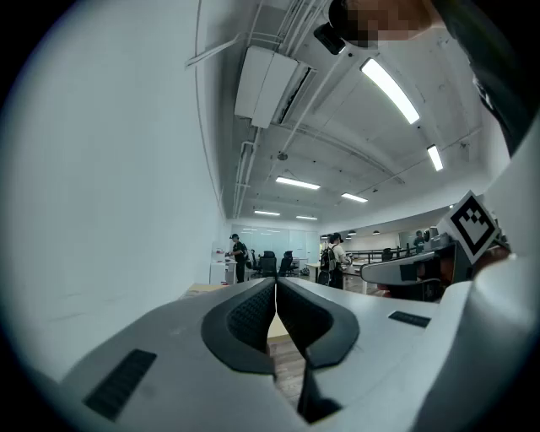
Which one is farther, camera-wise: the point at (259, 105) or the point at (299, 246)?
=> The point at (299, 246).
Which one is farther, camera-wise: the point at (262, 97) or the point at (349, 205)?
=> The point at (349, 205).
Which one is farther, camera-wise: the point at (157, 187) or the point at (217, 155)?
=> The point at (217, 155).
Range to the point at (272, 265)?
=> 10 feet.
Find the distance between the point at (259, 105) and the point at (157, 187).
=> 5 feet.
